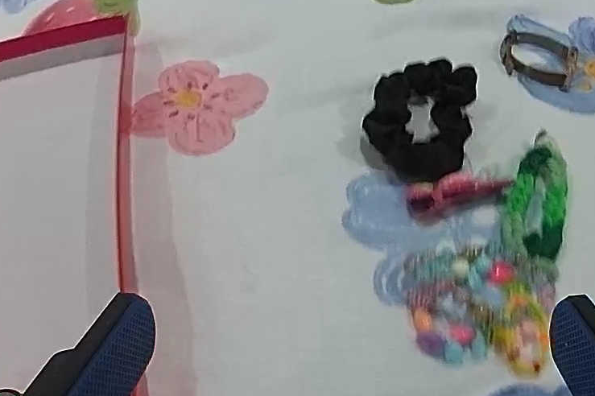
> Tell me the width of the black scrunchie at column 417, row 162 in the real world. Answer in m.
About 0.057 meters, judging by the image.
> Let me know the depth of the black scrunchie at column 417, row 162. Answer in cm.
Estimated at 24.9 centimeters.
